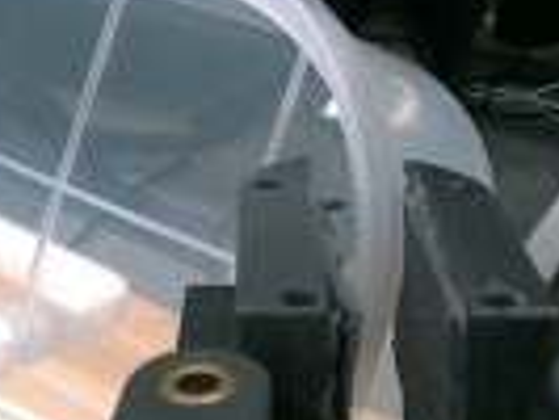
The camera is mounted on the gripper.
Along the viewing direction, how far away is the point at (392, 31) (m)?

About 1.93 m from the camera.

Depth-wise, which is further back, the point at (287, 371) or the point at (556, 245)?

Probably the point at (556, 245).

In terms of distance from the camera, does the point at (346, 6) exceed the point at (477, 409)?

Yes

